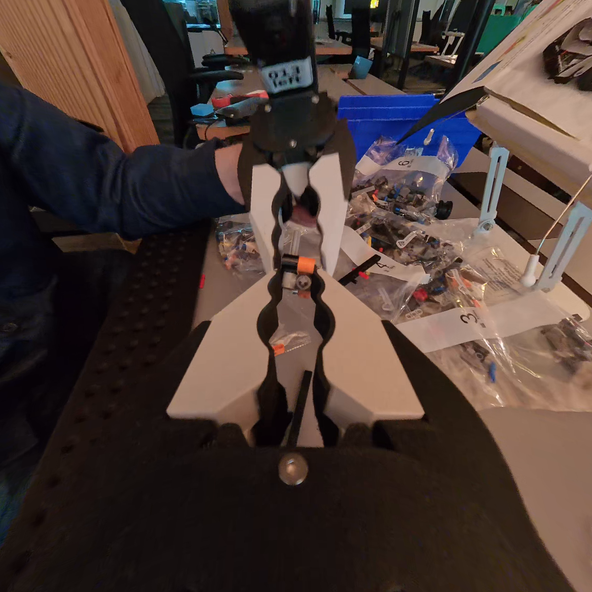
<question>Quick one: how much further out is the stand located at <492, 189> than the beam located at <306, 263> in centimeters? Leave out the unit.</question>
<answer>24.0</answer>
<question>Next: the point at <228, 317> or the point at <481, 166>, which is closer to the camera?</question>
<answer>point at <228, 317></answer>
<question>Which is nearest the camera out of the point at <130, 45> and the point at <258, 90>?</question>
<answer>point at <258, 90></answer>
<question>How far is the point at <302, 203> from me, looking through this camera in centimeters? Leave out the unit.</question>
<answer>24.8</answer>
<question>Is the point at <291, 100> farther from the camera than the point at <237, 256>, or is it the other way around?</question>
<answer>point at <237, 256></answer>
<question>Length of the straight line joining the stand located at <492, 189> and the beam located at <306, 263> in centimeters? Leave out the unit.</question>
<answer>39.5</answer>
